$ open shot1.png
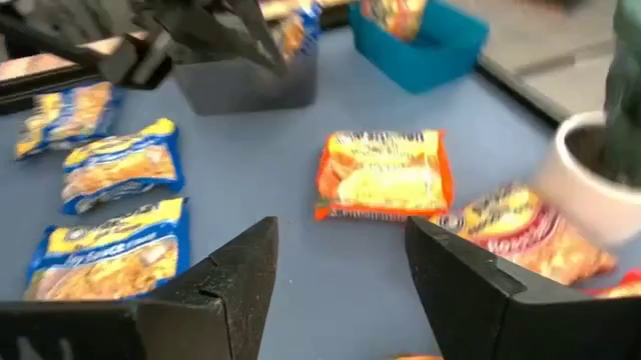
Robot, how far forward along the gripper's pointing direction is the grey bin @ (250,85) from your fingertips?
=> About 0.331 m.
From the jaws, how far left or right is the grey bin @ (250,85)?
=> From here, 0.094 m to the left.
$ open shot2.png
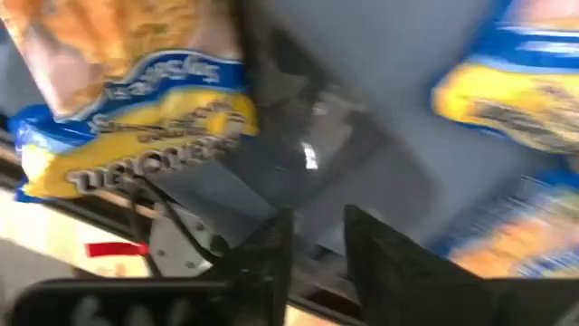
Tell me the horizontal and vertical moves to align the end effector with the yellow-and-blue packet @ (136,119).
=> Move 0.077 m to the left and 0.032 m up to align with the yellow-and-blue packet @ (136,119).
